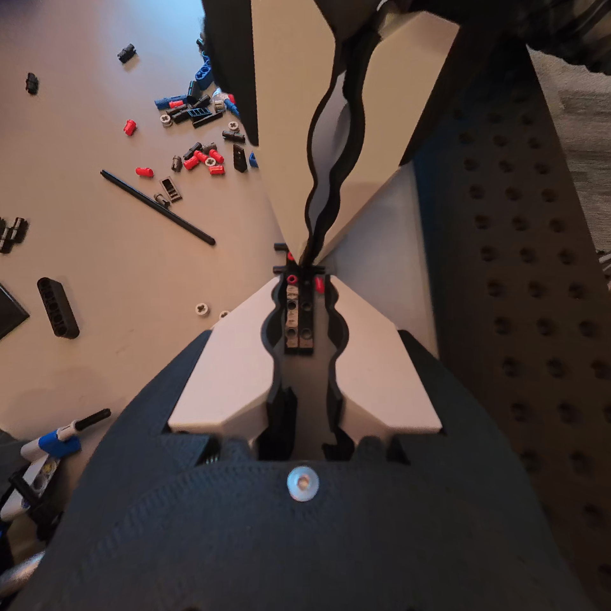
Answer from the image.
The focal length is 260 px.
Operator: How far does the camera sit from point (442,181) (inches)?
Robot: Roughly 6.7 inches
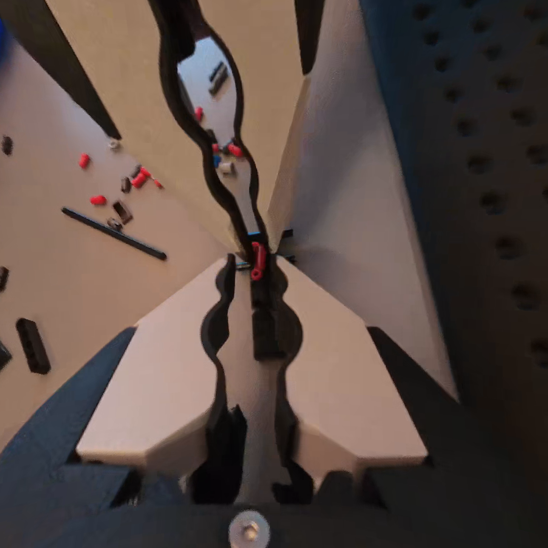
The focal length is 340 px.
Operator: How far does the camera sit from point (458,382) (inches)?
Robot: Roughly 5.7 inches
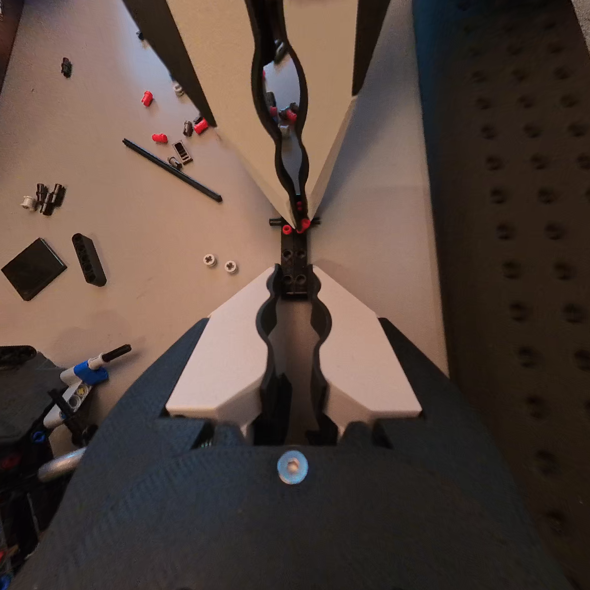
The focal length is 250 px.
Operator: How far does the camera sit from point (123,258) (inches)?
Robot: Roughly 6.6 inches
